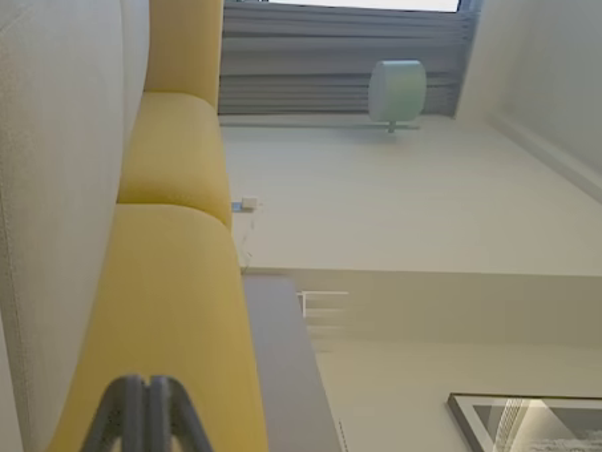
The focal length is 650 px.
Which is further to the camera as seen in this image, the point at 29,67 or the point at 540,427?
the point at 540,427

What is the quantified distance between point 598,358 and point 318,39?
7.526ft

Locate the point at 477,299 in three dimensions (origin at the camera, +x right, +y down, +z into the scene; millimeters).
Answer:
(581, 258, 2371)

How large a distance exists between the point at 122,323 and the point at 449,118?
336.8cm

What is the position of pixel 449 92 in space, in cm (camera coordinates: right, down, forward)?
(81.9, -74.5, 422.0)

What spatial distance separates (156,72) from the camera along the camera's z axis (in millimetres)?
2839

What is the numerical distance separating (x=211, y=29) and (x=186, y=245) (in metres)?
1.58

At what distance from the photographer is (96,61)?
106.4 centimetres

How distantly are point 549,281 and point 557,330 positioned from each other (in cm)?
20.4

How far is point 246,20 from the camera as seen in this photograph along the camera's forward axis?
12.533 feet

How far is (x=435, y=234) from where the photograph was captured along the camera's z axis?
2600 mm

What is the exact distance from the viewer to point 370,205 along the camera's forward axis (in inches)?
111.08

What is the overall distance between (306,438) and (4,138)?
1046mm

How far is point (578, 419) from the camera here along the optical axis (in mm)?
2076

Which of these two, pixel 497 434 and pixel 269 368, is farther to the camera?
pixel 497 434

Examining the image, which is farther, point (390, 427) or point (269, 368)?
point (390, 427)

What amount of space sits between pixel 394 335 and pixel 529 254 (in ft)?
1.84

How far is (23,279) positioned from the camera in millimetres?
647

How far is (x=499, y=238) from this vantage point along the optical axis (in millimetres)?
2640

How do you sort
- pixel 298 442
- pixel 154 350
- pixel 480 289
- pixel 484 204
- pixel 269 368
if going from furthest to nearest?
1. pixel 484 204
2. pixel 480 289
3. pixel 269 368
4. pixel 298 442
5. pixel 154 350

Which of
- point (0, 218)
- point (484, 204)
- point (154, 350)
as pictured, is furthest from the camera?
point (484, 204)

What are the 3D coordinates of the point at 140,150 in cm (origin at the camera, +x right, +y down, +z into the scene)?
(-50.5, -24.2, 207.4)

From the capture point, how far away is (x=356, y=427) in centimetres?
191.7
